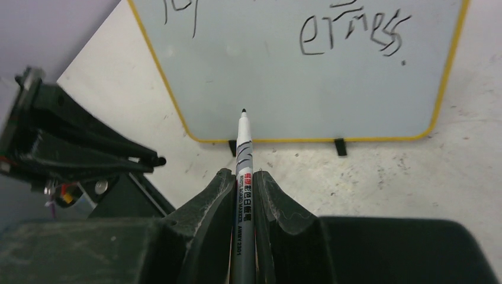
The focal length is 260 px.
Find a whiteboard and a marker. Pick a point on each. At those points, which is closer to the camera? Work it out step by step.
Whiteboard: at (331, 67), depth ≈ 29.8 cm
Marker: at (243, 265), depth ≈ 9.5 cm
Compare the depths: 9.5 < 29.8
Closer: marker
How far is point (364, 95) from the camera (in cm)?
31.0
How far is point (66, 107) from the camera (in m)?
0.203
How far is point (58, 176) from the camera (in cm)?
22.3
